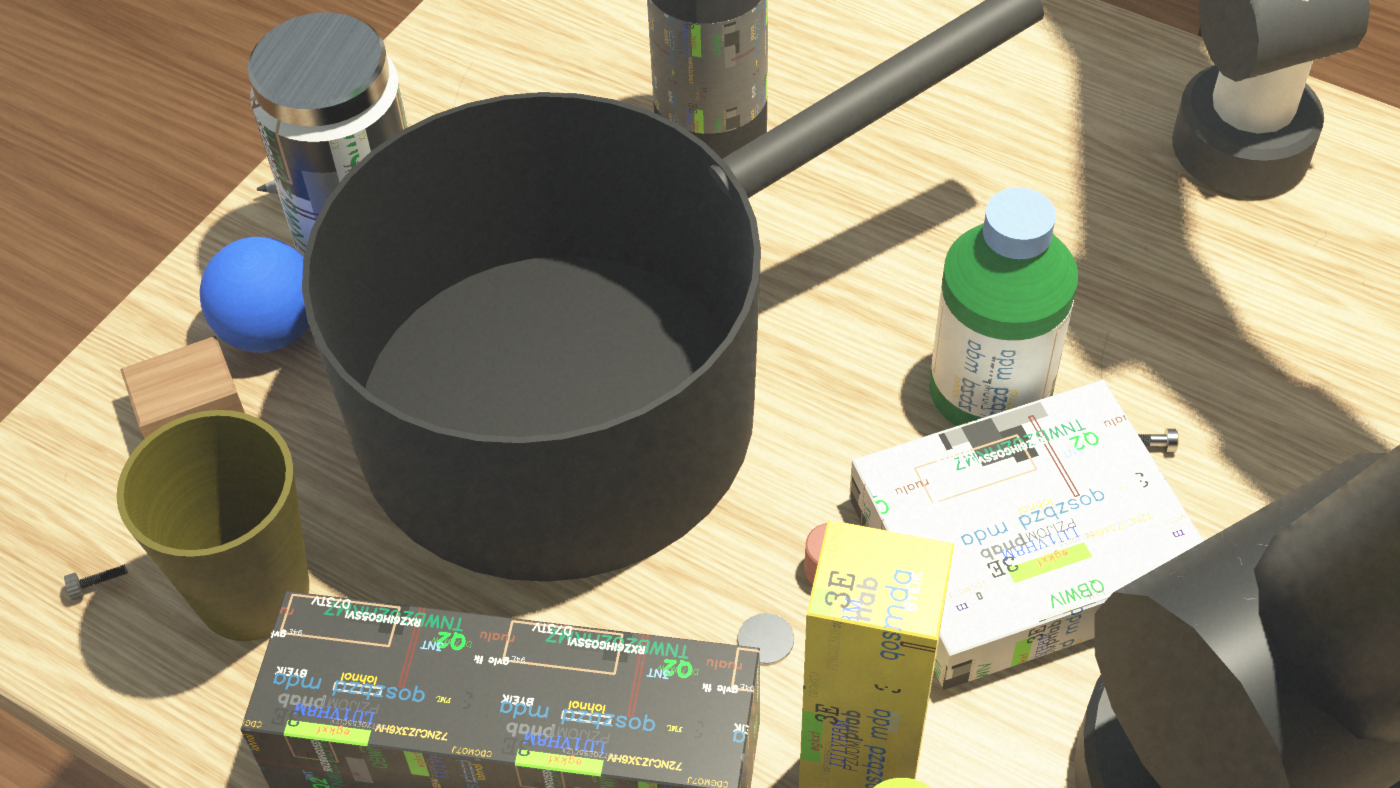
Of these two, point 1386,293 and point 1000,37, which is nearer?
point 1000,37

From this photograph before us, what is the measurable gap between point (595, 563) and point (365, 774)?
0.483ft

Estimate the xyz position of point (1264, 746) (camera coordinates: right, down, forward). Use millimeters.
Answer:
(188, 117, 612)

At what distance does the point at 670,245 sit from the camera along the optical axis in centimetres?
91.1

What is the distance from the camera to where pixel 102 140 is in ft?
6.579

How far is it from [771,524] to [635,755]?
173mm

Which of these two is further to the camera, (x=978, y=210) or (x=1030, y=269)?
(x=978, y=210)

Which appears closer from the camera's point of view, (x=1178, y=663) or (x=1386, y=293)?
(x=1178, y=663)

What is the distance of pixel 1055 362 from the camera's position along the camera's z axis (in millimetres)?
849

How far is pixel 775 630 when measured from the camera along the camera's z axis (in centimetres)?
81.6

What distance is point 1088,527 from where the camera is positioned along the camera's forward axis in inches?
31.79

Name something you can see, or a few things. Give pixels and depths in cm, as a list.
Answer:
- box [870,655]: 63.3 cm
- bolt [1162,439]: 86.4 cm

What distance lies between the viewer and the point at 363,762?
0.729 metres

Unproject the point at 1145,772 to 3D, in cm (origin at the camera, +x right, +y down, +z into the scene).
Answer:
(17.9, 15.2, 73.7)

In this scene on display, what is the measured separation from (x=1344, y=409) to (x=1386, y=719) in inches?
12.49

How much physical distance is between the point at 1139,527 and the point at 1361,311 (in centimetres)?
20.2

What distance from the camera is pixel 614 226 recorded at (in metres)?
0.922

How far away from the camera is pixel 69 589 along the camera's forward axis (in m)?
0.828
